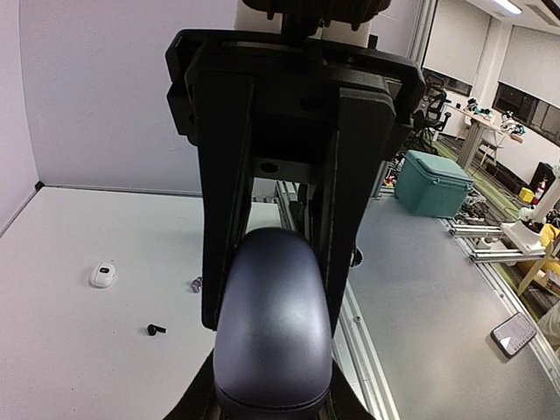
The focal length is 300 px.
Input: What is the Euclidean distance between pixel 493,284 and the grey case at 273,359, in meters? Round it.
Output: Somewhere around 0.85 meters.
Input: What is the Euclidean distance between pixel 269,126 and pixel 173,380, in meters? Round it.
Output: Somewhere around 0.42 meters.
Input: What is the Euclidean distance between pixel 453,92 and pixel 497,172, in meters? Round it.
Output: Somewhere around 1.96 meters.
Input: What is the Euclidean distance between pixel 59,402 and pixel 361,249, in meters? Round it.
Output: Somewhere around 0.69 meters.
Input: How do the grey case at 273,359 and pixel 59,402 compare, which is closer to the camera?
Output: That's the grey case at 273,359.
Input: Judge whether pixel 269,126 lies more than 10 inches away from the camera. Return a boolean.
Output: False
